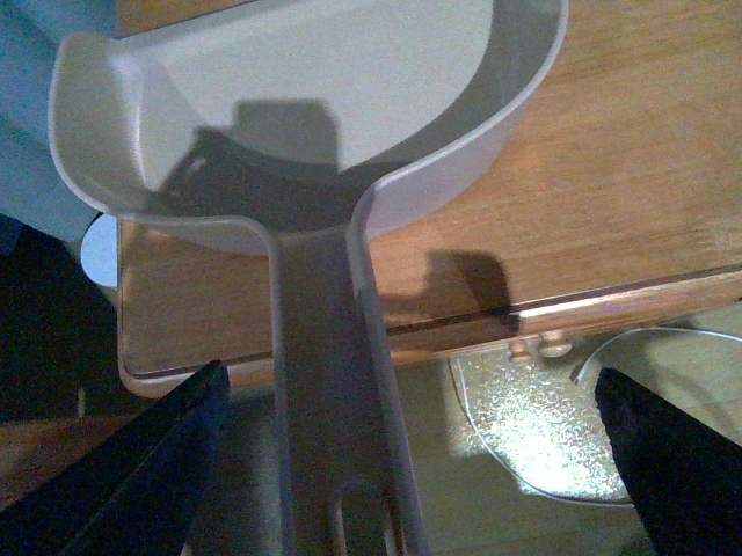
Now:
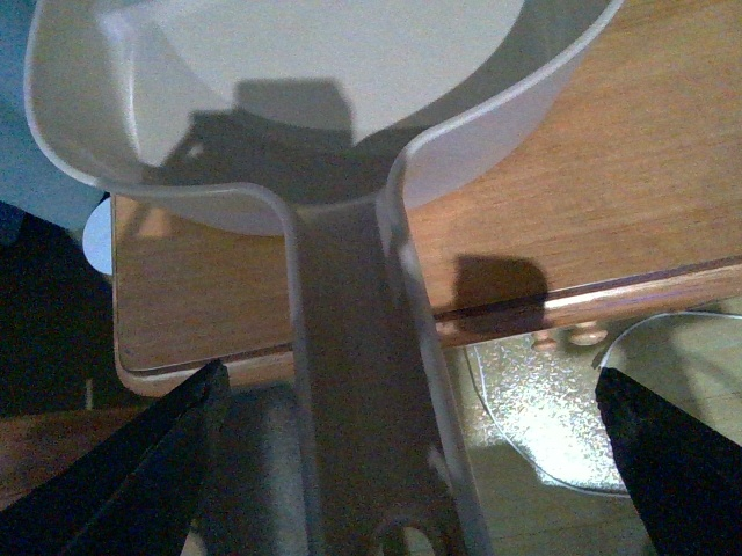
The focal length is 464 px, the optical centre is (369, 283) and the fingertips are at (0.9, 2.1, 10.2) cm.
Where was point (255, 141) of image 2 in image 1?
[248, 169]
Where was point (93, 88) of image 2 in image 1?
[106, 124]
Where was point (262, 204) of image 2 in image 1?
[251, 232]
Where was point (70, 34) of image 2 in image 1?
[88, 73]
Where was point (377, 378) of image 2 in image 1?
[337, 379]
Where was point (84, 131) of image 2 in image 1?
[98, 163]
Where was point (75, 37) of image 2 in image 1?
[93, 76]
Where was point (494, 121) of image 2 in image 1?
[449, 164]
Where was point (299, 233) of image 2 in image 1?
[281, 258]
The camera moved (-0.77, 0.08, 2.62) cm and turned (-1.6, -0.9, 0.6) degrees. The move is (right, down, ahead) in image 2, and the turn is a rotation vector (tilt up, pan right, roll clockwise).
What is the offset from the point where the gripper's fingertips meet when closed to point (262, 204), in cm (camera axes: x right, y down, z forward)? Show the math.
In image 1: (251, 232)
Lens distortion: small
Without the rotation = (251, 232) rotated by (1.6, 0.9, -0.6) degrees = (258, 220)
Shift in y = 220 − 204 = 16 px
Pixels from centre = 220 − 283 = -63 px
Depth = (focal length × move down − pixels from centre × move ahead) / shift = (464 × 0.08 − (-63) × 2.62) / 16 = (37.12 − (-165.06)) / 16 = 202.18 / 16 = 12.6 cm
Right of the camera = (x − centre x) × depth / focal length = (262 − 369) × 12.6 / 464 = -2.9 cm
Down from the camera = (y − centre y) × depth / focal length = (204 − 283) × 12.6 / 464 = -2.1 cm
Offset = (right, down, depth) − fingertips = (-2.9, -2.1, 12.6) − (0.9, 2.1, 10.2) = (-3.8, -4.2, 2.4) cm
Would closing now pinch that exact spot? no
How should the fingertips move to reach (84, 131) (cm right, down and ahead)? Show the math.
In image 1: (98, 163)
Lens distortion: small
Without the rotation = (98, 163) rotated by (1.6, 0.9, -0.6) degrees = (104, 153)
Shift in y = 153 − 131 = 22 px
Pixels from centre = 153 − 283 = -130 px
Depth = (focal length × move down − pixels from centre × move ahead) / shift = (464 × 0.08 − (-130) × 2.62) / 22 = (37.12 − (-340.6)) / 22 = 377.72 / 22 = 17.2 cm
Right of the camera ≈ -10.7 cm
Down from the camera ≈ -5.7 cm
Offset = (right, down, depth) − fingertips = (-10.7, -5.7, 17.2) − (0.9, 2.1, 10.2) = (-11.6, -7.8, 7.0) cm
Would closing now pinch that exact spot? no
